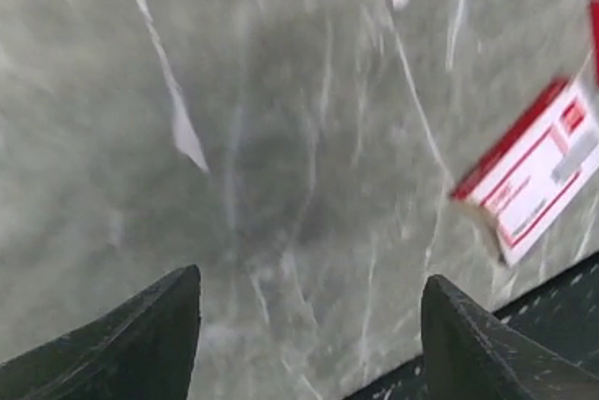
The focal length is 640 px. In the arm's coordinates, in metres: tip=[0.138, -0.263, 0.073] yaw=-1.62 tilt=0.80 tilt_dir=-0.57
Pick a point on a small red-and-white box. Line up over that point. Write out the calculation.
Small red-and-white box: at (555, 147)
Going straight down, the gripper lands at: (222, 224)
Offset right in the picture ~ 0.131 m
Offset up in the picture ~ 0.021 m
Picture right, in the arm's axes = (cos(yaw), sin(yaw)) = (cos(-1.62), sin(-1.62)) = (-0.049, -0.999)
Picture up, in the arm's axes = (-sin(yaw), cos(yaw)) = (0.999, -0.049)
Move = offset right * picture right + offset up * picture up = 0.131 * (-0.049, -0.999) + 0.021 * (0.999, -0.049) = (0.015, -0.132) m
New position = tip + move = (0.138, -0.263) + (0.015, -0.132) = (0.153, -0.395) m
Length of the move = sqrt(0.015**2 + (-0.132)**2) = 0.133 m
Already lined up (within 0.02 m)? 0.133 >= 0.02, so no
